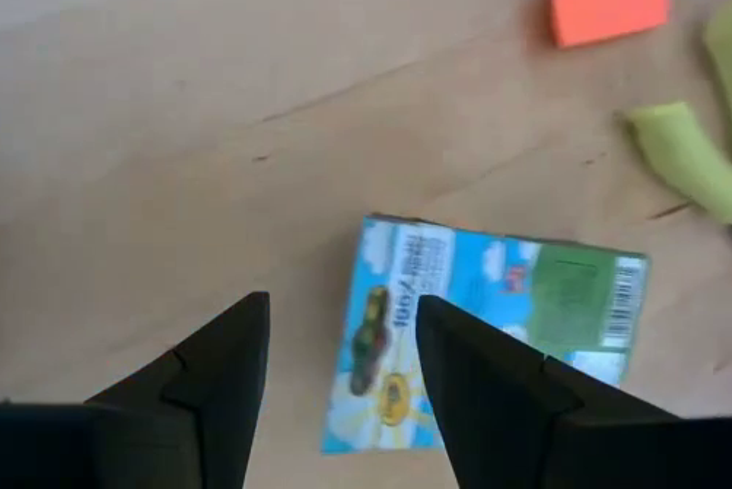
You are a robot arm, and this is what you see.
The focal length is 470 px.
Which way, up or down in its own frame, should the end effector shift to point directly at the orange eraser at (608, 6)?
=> Up
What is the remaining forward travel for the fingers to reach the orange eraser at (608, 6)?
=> 9.2 centimetres
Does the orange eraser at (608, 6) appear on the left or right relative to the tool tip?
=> Right
